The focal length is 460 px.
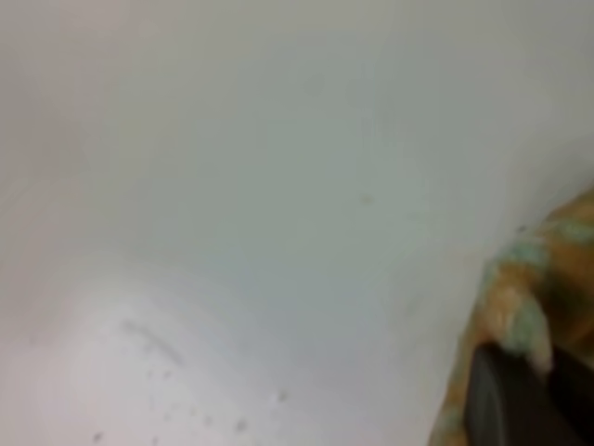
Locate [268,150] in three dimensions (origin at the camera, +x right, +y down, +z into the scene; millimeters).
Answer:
(-9, -19, 142)

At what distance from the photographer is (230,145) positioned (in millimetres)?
145

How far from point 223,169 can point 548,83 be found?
0.094 m

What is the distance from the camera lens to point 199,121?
0.489 feet

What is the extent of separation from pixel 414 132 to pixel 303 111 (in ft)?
0.109

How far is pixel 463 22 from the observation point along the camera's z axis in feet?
0.405

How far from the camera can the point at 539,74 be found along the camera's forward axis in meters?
0.117

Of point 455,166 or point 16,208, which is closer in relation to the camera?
point 455,166

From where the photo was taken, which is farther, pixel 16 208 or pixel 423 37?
pixel 16 208

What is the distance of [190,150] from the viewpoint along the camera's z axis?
0.150m

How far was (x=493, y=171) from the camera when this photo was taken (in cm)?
12.0

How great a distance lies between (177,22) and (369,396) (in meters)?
0.131

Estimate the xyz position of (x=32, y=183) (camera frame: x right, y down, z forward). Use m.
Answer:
(-0.099, -0.010, 0.173)

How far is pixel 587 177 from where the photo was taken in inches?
4.43

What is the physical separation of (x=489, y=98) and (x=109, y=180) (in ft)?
0.409

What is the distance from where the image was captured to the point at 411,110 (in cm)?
12.8

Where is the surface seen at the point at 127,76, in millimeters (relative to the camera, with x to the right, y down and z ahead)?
(-58, -46, 159)

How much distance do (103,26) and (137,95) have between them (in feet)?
0.098

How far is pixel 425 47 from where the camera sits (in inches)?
4.99

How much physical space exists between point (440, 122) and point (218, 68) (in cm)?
7.1

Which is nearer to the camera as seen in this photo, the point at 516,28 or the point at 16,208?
the point at 516,28
